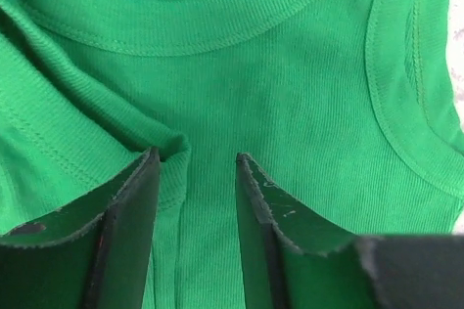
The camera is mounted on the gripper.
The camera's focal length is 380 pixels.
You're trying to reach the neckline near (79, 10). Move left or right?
Left
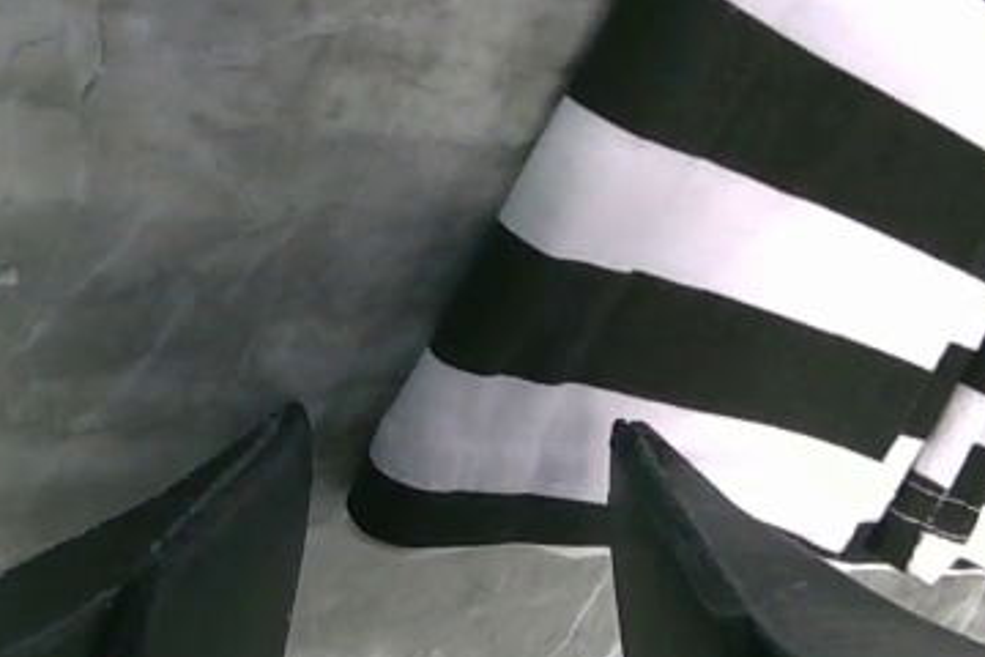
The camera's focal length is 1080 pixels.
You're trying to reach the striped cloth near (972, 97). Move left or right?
Right
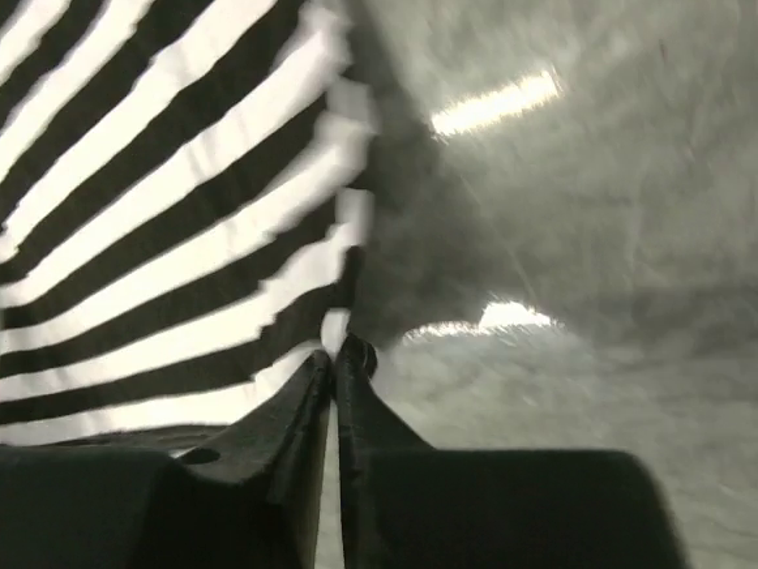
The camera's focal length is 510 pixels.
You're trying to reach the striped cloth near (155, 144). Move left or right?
Left
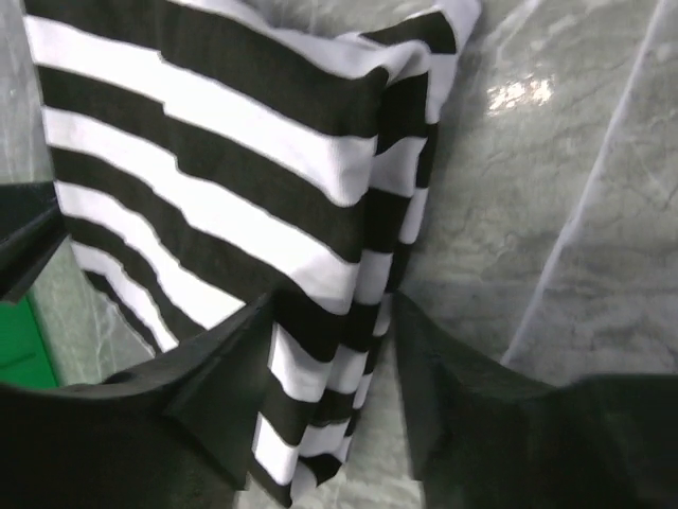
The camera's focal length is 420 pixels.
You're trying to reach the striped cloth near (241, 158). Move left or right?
Left
